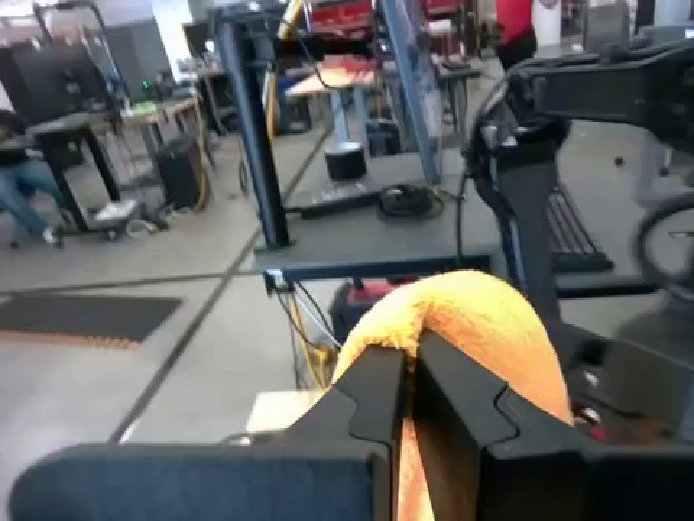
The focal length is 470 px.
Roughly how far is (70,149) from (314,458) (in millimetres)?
4573

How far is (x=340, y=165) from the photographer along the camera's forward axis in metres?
1.18

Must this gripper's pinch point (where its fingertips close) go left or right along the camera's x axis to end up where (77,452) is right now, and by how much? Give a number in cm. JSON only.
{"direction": "left", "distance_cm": 3.4}

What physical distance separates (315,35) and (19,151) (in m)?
3.83

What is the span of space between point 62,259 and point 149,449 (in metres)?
4.36

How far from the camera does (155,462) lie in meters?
0.04

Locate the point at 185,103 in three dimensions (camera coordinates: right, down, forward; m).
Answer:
(-1.634, -1.593, 4.815)

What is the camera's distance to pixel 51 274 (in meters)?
3.56

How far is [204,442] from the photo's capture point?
1851 millimetres

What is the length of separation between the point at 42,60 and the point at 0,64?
0.909ft

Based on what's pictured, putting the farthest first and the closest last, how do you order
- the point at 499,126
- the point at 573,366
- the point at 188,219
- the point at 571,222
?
the point at 188,219 → the point at 571,222 → the point at 499,126 → the point at 573,366

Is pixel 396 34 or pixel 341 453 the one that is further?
pixel 396 34

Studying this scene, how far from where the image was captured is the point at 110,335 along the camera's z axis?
2.68 m

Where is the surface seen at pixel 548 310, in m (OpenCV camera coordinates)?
(0.207, 0.051, 0.473)

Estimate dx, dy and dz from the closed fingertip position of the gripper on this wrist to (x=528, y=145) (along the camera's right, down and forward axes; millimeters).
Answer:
(156, -128, 323)

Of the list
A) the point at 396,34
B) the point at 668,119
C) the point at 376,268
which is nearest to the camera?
the point at 668,119

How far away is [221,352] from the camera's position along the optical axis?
2360 millimetres

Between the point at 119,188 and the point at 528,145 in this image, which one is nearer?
the point at 528,145

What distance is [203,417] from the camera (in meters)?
1.98

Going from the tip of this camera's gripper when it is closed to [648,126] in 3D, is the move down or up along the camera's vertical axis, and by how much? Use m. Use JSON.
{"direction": "up", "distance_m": 0.097}

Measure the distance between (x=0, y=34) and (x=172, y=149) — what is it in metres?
2.01

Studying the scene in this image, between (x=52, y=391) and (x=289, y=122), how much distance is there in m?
3.96

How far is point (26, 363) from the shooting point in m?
2.56

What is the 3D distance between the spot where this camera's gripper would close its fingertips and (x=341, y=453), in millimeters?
76

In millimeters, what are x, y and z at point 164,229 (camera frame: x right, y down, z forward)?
(-1535, -261, 3992)

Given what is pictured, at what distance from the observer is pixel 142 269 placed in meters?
3.38

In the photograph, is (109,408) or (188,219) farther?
(188,219)
